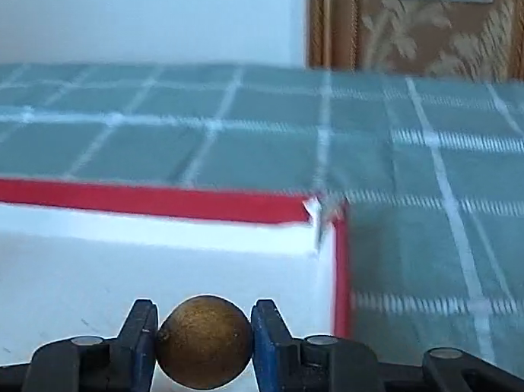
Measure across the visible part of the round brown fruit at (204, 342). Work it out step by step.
Actual span: about 2.2 cm
Edge pixels: (204, 295), (204, 389)
Apparent span = 389 - 295 = 94 px
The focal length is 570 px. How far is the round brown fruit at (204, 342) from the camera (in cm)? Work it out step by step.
Distance from the camera = focal length * actual span / apparent span = 570 * 2.2 / 94 = 13.3 cm
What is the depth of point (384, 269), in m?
0.29
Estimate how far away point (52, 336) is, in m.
0.26
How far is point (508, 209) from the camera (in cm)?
34.0
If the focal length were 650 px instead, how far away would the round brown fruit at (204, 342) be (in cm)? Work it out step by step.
Distance from the camera = focal length * actual span / apparent span = 650 * 2.2 / 94 = 15.2 cm
